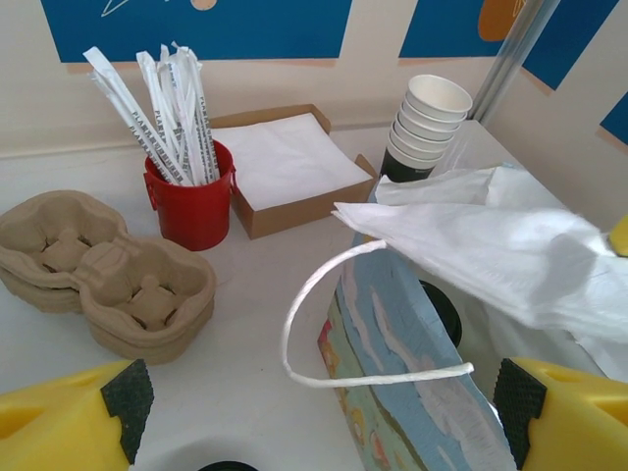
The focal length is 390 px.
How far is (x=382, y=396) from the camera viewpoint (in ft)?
0.938

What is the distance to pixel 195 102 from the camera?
44.3 cm

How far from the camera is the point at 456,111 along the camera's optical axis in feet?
1.591

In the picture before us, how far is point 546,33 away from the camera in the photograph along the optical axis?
0.742 m

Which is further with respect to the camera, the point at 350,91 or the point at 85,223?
the point at 350,91

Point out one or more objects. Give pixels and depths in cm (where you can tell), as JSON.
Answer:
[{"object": "napkin", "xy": [481, 245], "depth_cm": 19.0}, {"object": "black lid", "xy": [444, 312]}]

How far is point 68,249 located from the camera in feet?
1.321

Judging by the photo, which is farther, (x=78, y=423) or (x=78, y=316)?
(x=78, y=316)

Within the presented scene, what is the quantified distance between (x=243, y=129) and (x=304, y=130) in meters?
0.101

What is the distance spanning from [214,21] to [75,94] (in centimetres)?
22.4

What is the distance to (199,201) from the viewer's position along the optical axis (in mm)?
439

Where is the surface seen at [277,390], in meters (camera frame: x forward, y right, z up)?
(0.407, -0.040, -0.164)

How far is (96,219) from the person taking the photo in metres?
0.402

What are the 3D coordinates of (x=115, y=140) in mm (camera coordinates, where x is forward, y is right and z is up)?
(617, -321, 152)

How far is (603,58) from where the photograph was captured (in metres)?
0.662

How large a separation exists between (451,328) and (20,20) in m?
0.594

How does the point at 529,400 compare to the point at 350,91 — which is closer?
the point at 529,400

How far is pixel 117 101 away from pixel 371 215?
1.092 ft
